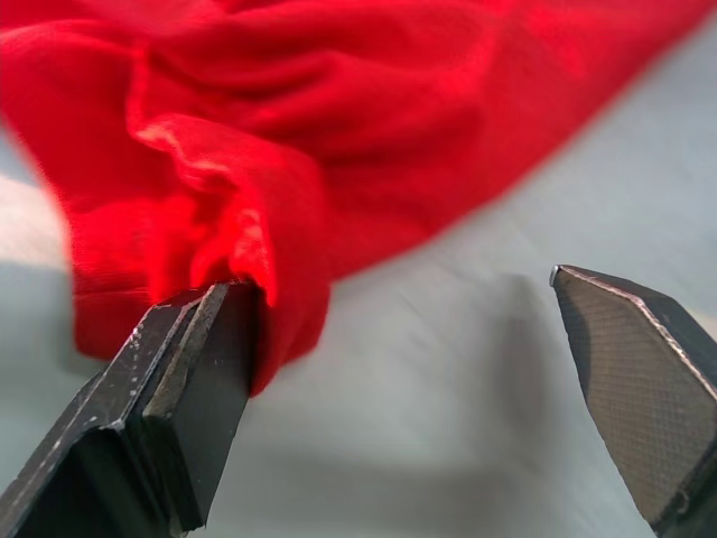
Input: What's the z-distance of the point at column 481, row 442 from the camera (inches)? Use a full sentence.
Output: From the viewpoint of this photo, the point at column 481, row 442 is 3.9 inches away.
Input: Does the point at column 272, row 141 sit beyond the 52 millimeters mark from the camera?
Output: yes
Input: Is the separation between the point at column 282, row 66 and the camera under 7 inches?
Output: yes
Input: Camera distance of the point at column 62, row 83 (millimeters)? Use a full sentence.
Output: The range from the camera to the point at column 62, row 83 is 92 millimeters.
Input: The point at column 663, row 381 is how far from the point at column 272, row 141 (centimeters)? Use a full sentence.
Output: The segment joining the point at column 272, row 141 and the point at column 663, row 381 has a length of 8.3 centimeters.
